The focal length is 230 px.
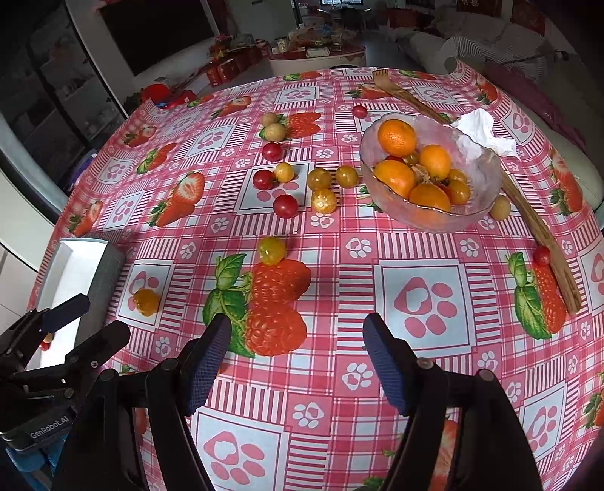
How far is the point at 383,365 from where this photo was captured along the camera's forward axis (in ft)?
0.278

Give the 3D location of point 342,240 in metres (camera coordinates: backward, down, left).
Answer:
(-0.180, -0.014, -0.037)

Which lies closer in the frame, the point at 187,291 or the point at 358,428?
the point at 358,428

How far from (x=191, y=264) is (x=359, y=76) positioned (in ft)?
1.495

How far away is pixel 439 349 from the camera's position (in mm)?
125

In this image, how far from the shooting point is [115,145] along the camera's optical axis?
36.0 cm

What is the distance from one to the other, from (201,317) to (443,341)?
18.2 centimetres

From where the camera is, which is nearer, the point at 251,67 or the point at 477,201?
the point at 477,201

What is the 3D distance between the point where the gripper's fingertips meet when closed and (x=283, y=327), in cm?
3.1

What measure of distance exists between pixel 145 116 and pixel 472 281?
0.712 meters

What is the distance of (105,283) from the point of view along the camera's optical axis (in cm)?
19.4

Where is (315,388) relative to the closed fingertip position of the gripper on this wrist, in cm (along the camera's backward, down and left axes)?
(-0.2, 4.7, -1.1)

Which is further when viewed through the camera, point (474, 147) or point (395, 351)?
point (474, 147)

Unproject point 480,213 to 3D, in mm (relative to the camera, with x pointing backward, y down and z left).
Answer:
(-117, -30, -123)

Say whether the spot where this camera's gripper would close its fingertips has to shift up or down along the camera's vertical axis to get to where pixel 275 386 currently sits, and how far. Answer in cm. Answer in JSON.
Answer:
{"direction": "down", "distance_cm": 4.9}

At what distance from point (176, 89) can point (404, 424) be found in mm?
2761

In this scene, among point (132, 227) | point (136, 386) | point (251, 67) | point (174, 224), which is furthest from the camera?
point (251, 67)

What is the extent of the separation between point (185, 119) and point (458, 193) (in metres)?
0.516

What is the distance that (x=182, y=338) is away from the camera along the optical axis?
166mm

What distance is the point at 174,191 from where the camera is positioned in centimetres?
26.0

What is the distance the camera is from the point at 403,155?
0.557ft

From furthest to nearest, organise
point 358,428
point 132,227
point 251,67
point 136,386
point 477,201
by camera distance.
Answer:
point 251,67
point 132,227
point 477,201
point 358,428
point 136,386

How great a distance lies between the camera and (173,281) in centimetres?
19.5

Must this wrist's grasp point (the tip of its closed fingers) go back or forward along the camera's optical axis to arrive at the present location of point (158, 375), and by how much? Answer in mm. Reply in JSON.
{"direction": "back", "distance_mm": 65}

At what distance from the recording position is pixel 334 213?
0.194m

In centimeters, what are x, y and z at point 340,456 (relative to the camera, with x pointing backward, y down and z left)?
(-10.5, 12.6, -2.8)

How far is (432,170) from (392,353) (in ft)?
0.545
